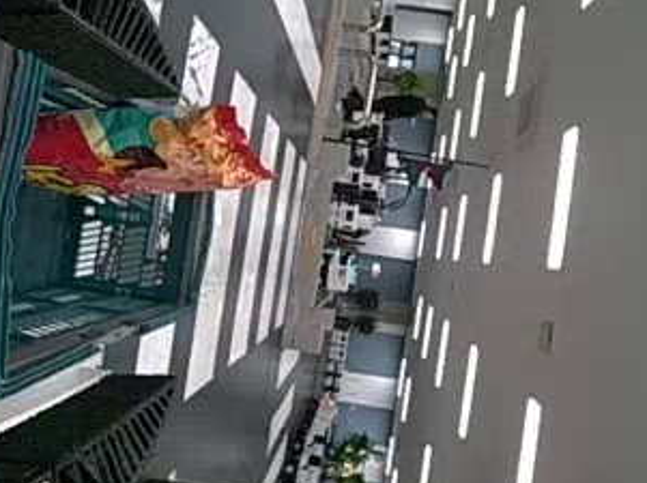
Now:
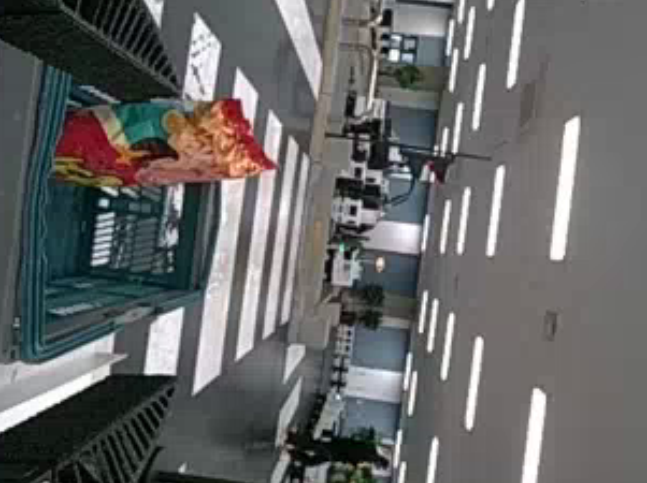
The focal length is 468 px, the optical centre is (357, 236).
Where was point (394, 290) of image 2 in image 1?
[389, 296]
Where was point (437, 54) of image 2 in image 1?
[436, 61]
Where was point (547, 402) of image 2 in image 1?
[542, 413]
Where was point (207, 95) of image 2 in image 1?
[205, 97]
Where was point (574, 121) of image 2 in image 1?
[573, 131]
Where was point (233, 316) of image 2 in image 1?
[226, 321]
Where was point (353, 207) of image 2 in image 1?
[350, 212]
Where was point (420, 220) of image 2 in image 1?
[416, 225]
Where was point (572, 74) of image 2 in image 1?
[572, 83]
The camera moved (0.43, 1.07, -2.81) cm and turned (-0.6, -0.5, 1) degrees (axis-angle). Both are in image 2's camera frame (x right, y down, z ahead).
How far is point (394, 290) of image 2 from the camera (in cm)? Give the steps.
Same point in image 1: (389, 296)
Lens distortion: small
With the camera's turn undone = (389, 296) rotated by (0.6, 0.5, -1) degrees = (394, 290)
Shift in x = 394 - 394 = 0 px, too small to triangulate
Depth by eye ~ 1573.5 cm
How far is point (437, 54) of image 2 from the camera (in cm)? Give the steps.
Same point in image 1: (436, 61)
Lens distortion: small
With the camera's turn undone = (436, 61) rotated by (0.6, 0.5, -1) degrees = (437, 54)
Shift in x = 437 - 437 = 0 px, too small to triangulate
Depth by eye ~ 1545.1 cm
